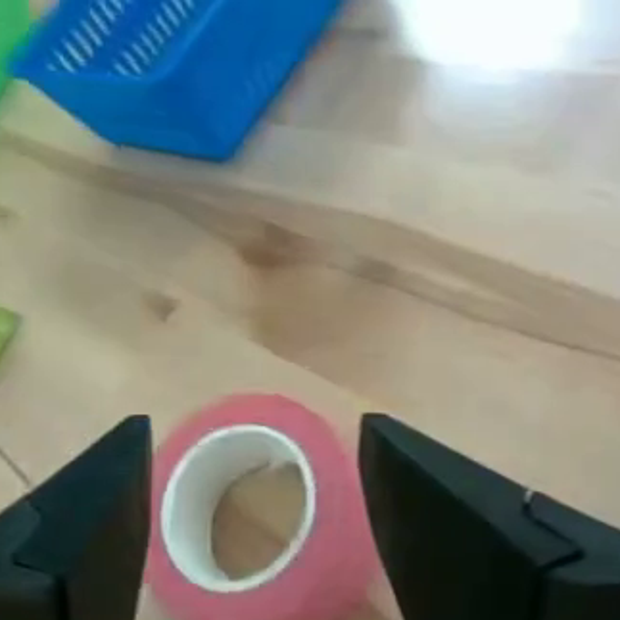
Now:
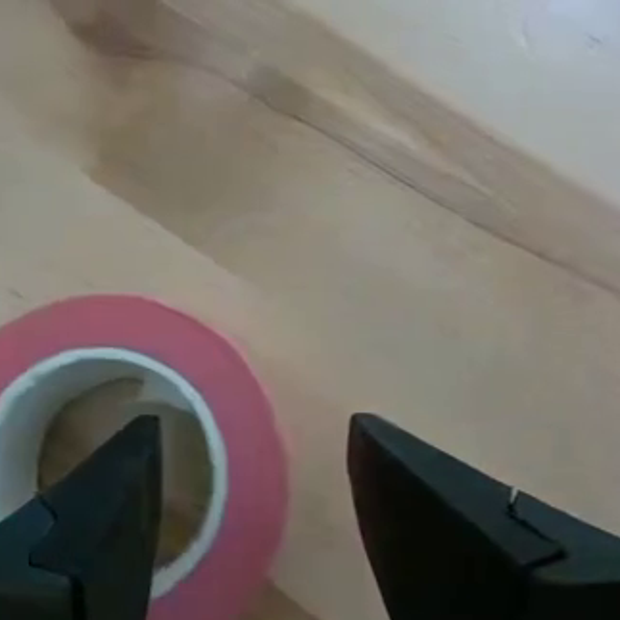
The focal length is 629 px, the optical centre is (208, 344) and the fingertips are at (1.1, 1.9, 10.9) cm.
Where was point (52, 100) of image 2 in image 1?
[228, 298]
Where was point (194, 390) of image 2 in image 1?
[297, 447]
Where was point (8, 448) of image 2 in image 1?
[186, 508]
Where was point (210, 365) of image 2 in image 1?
[308, 430]
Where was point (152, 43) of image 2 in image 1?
[290, 255]
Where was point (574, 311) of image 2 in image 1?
[615, 386]
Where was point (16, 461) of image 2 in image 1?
[193, 520]
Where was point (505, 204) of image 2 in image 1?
[544, 315]
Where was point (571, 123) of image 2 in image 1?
[591, 253]
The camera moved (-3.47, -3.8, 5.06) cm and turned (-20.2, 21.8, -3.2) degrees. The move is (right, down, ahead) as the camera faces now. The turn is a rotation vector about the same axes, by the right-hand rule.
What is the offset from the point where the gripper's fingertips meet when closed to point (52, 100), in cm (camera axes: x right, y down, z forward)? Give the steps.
In image 1: (228, 298)
Lens distortion: small
Without the rotation = (228, 298) rotated by (20.2, -21.8, 3.2) degrees = (-24, 38)
Parallax in x = -24 − 52 = -76 px
Pixels from centre = -24 − 208 = -232 px
Depth = (focal length × move right − pixels from centre × move ahead) / parallax = (629 × (-3.47) − (-232) × 5.06) / (-76) = (-2182.63 − (-1173.92)) / (-76) = -1008.71 / (-76) = 13.3 cm
Right of the camera = (x − centre x) × depth / focal length = (52 − 208) × 13.3 / 629 = -3.3 cm
Down from the camera = (y − centre y) × depth / focal length = (100 − 344) × 13.3 / 629 = -5.2 cm
Offset = (right, down, depth) − fingertips = (-3.3, -5.2, 13.3) − (1.1, 1.9, 10.9) = (-4.4, -7.1, 2.4) cm
Between the fingers? no
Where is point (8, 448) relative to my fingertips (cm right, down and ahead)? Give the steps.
In image 1: (186, 508)
Lens distortion: small
Without the rotation = (186, 508) rotated by (20.2, -21.8, 3.2) degrees = (-71, 276)
Parallax in y = 276 − 448 = -172 px
Pixels from centre = 276 − 344 = -68 px
Depth = (focal length × move down − pixels from centre × move ahead) / parallax = (629 × (-3.8) − (-68) × 5.06) / (-172) = (-2390.2 − (-344.08)) / (-172) = -2046.12 / (-172) = 11.9 cm
Right of the camera = (x − centre x) × depth / focal length = (8 − 208) × 11.9 / 629 = -3.8 cm
Down from the camera = (y − centre y) × depth / focal length = (448 − 344) × 11.9 / 629 = 2.0 cm
Offset = (right, down, depth) − fingertips = (-3.8, 2.0, 11.9) − (1.1, 1.9, 10.9) = (-4.9, 0.1, 1.0) cm
Between the fingers? maybe
